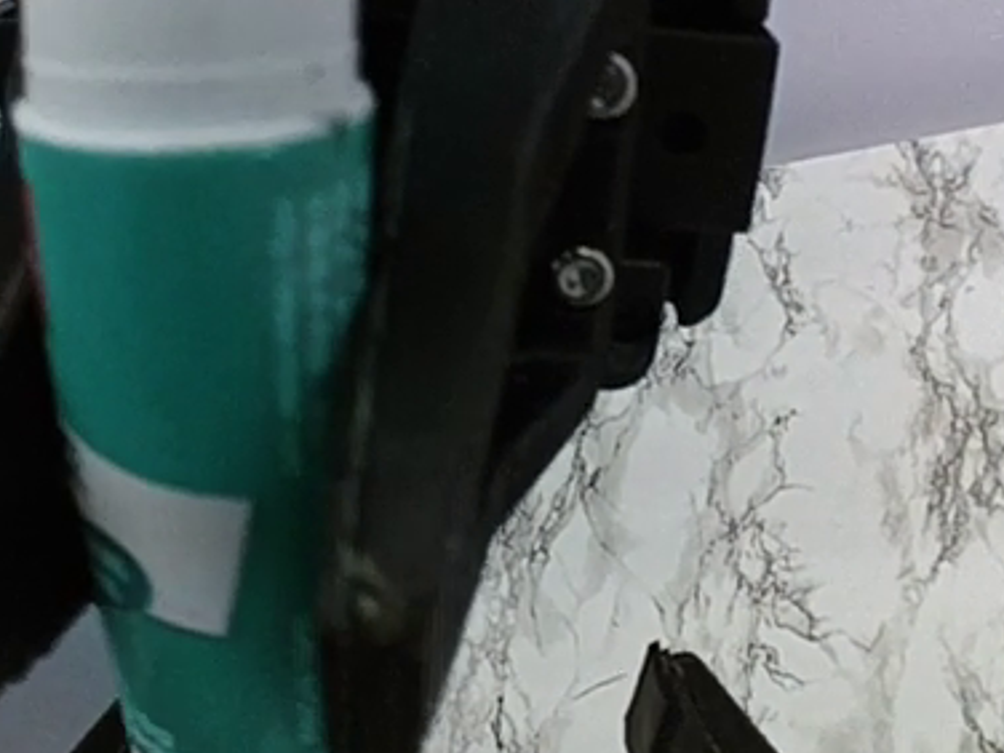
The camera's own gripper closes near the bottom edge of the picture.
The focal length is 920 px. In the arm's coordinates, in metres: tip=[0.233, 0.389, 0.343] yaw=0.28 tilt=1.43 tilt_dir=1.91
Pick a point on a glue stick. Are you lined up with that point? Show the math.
Glue stick: at (193, 116)
Going straight down, the gripper lands at: (391, 725)
Offset right in the image ≈ 0.019 m, ignoring height (the point only appears left of the landing spot because of the viewpoint)
Offset up in the image ≈ -0.009 m, ignoring height (the point only appears above the landing spot because of the viewpoint)
Image right, in the arm's axes = (cos(yaw), sin(yaw)) = (cos(0.28), sin(0.28)) = (0.961, 0.276)
Image up, in the arm's axes = (-sin(yaw), cos(yaw)) = (-0.276, 0.961)
Move = offset right × image right + offset up × image up = 0.019 × (0.961, 0.276) + (-0.009) × (-0.276, 0.961) = (0.021, -0.003) m
New position = tip + move = (0.233, 0.389) + (0.021, -0.003) = (0.254, 0.386) m
Distance to move = √(0.021² + (-0.003)²) = 0.021 m
Lined up (within 0.02 m)? 0.021 ≥ 0.02, so no
